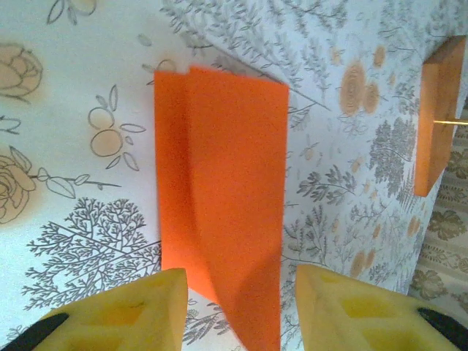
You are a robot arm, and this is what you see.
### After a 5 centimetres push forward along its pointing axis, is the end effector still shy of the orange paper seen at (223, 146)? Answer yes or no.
Yes.

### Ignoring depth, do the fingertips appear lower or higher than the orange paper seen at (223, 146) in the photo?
Lower.

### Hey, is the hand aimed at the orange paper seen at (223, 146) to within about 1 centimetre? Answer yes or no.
No.

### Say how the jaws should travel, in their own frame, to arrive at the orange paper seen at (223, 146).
0.9 centimetres to the left, 2.1 centimetres up, 7.1 centimetres forward.

